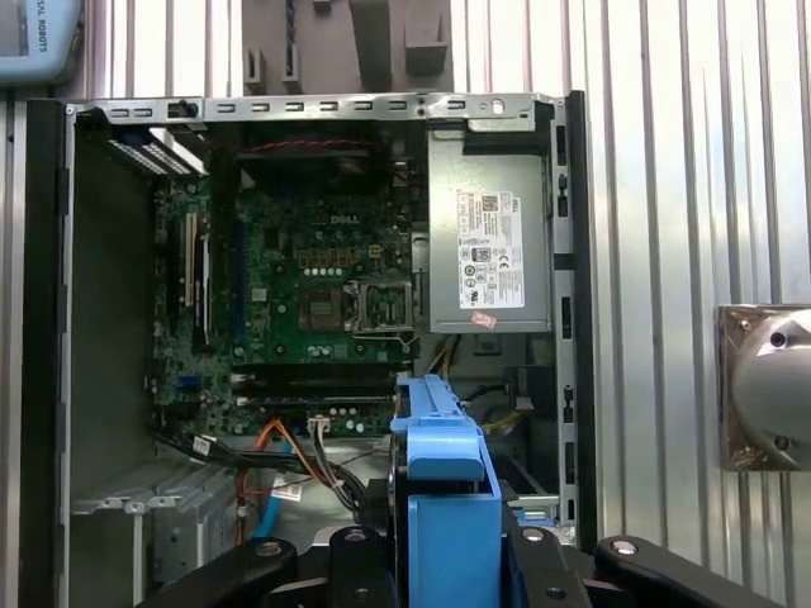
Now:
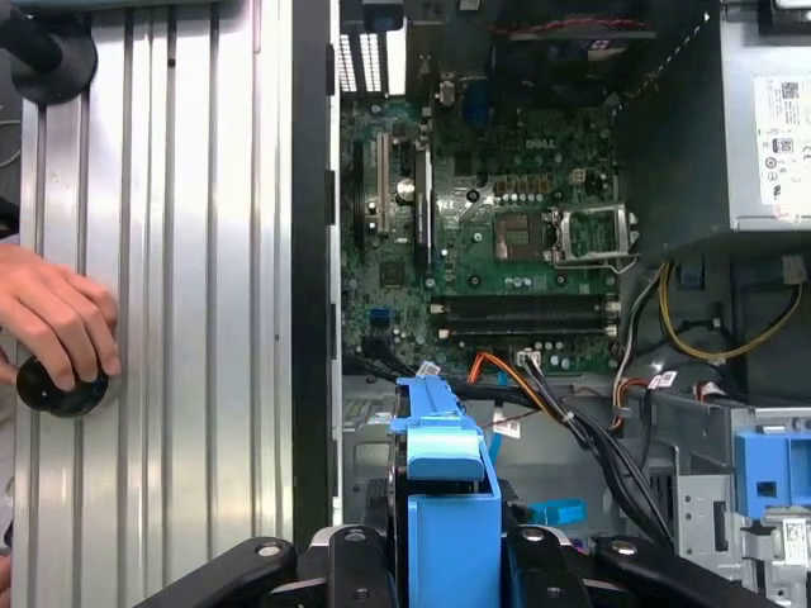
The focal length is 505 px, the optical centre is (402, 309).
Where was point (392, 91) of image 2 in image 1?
[204, 173]
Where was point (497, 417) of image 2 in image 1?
[277, 482]
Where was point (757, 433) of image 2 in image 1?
hidden
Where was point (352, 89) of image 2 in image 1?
[163, 172]
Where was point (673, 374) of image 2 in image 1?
hidden
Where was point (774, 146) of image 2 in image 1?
[473, 255]
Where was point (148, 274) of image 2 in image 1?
out of view
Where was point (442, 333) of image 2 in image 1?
[240, 401]
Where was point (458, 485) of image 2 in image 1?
on the gripper
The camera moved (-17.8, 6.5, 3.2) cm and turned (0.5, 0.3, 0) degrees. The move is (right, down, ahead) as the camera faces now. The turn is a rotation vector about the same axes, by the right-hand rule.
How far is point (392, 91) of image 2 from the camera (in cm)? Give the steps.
Same point in image 1: (204, 173)
Lens distortion: small
Corrected for the turn = (204, 173) rotated by (-0.5, -0.3, 0) degrees = (201, 177)
Parallax in x = 201 - 392 = -191 px
Pixels from centre = 201 - 402 = -201 px
Depth = (focal length * move right - pixels from centre * move ahead) / parallax = (505 * (-17.8) - (-201) * 3.2) / (-191) = (-8989 - (-643.2)) / (-191) = -8345.8 / (-191) = 43.7 cm
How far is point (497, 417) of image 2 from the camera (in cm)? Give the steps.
Same point in image 1: (277, 482)
Lens distortion: small
Corrected for the turn = (277, 482) rotated by (-0.5, -0.3, 0) degrees = (274, 487)
Parallax in x = 274 - 497 = -223 px
Pixels from centre = 274 - 402 = -128 px
Depth = (focal length * move right - pixels from centre * move ahead) / parallax = (505 * (-17.8) - (-128) * 3.2) / (-223) = (-8989 - (-409.6)) / (-223) = -8579.4 / (-223) = 38.5 cm
